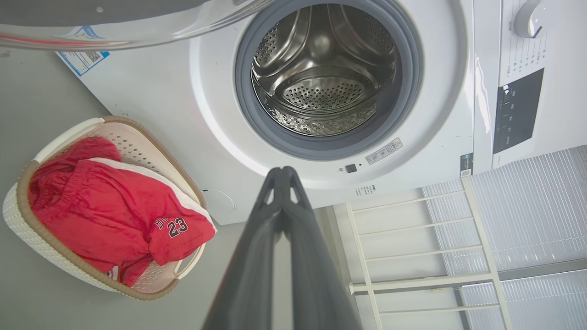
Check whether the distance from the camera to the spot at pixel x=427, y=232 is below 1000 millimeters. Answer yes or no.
No
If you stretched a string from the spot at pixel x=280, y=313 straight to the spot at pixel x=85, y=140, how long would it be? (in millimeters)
959
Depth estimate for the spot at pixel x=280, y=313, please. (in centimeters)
96.1
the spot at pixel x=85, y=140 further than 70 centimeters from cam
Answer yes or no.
No
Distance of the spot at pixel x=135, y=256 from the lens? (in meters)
0.405
